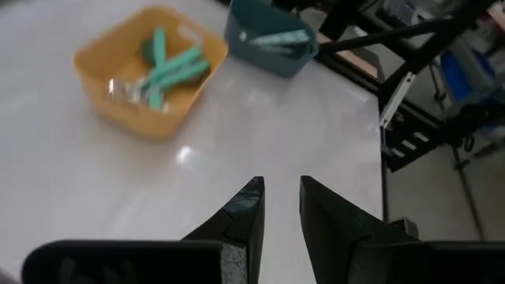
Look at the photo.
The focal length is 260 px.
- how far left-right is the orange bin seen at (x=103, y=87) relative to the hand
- Left 7.2 in.
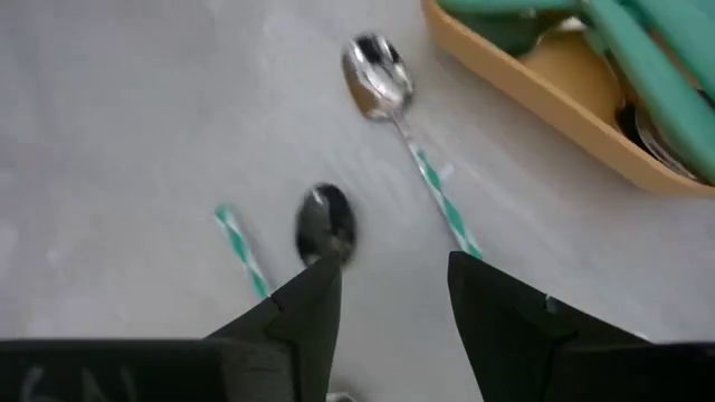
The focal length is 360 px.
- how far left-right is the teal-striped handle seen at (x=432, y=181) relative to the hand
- Right 1.3 in.
